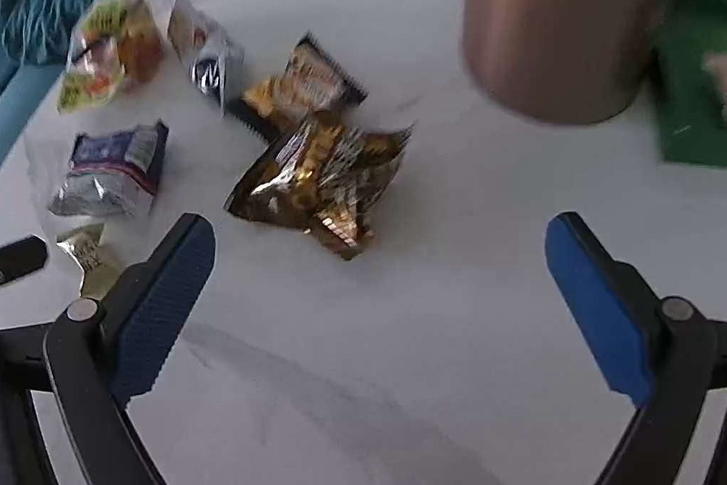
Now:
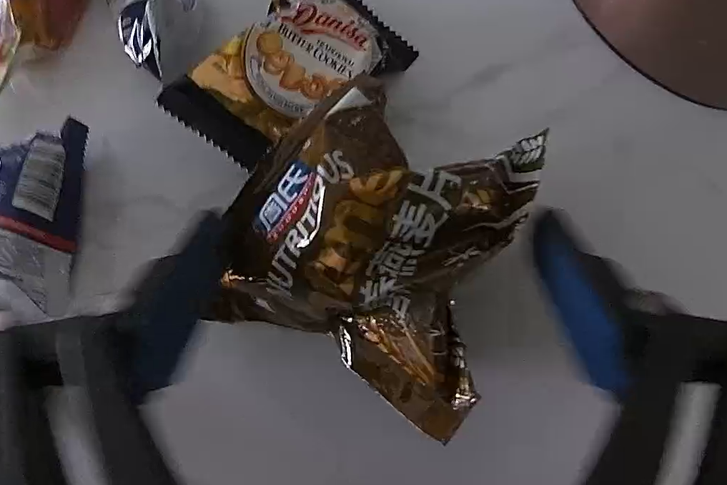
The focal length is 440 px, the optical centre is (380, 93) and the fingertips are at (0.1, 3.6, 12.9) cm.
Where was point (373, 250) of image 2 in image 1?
[327, 159]
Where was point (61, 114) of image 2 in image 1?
[153, 117]
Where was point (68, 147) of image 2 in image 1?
[159, 134]
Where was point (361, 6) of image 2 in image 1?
[335, 67]
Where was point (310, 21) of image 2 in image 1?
[308, 72]
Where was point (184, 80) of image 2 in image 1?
[238, 100]
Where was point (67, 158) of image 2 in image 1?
[158, 140]
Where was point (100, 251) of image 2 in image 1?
[170, 195]
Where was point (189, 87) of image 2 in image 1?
[241, 103]
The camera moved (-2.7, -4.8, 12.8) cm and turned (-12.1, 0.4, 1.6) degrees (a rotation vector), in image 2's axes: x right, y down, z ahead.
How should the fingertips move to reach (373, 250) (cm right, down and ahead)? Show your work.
Match in image 1: (327, 159)
Lens distortion: small
With the camera's turn undone = (327, 159) rotated by (12.1, -0.4, -1.6) degrees = (325, 67)
Shift in y = 67 − 250 = -183 px
Pixels from centre = 67 − 93 = -26 px
Depth = (focal length × move down − pixels from centre × move ahead) ÷ shift = (440 × (-4.8) − (-26) × 12.8) ÷ (-183) = (-2112 − (-332.8)) ÷ (-183) = -1779.2 ÷ (-183) = 9.7 cm
Right of the camera = (x − centre x) × depth ÷ focal length = (373 − 380) × 9.7 ÷ 440 = -0.2 cm
Down from the camera = (y − centre y) × depth ÷ focal length = (250 − 93) × 9.7 ÷ 440 = 3.5 cm
From the fingertips = (right, down, depth) − fingertips = (-0.2, 3.5, 9.7) − (0.1, 3.6, 12.9) = (-0.3, -0.1, -3.2) cm
Is that point where the fingertips would close? maybe
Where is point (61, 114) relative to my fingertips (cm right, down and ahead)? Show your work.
Match in image 1: (153, 117)
Lens distortion: too large to triangulate
Estimated depth ≈ 17.6 cm
Right of the camera ≈ -15.8 cm
Down from the camera ≈ 1.0 cm
From the fingertips = (right, down, depth) − fingertips = (-15.8, 1.0, 17.6) − (0.1, 3.6, 12.9) = (-15.9, -2.6, 4.7) cm
Is that point where the fingertips would close? no
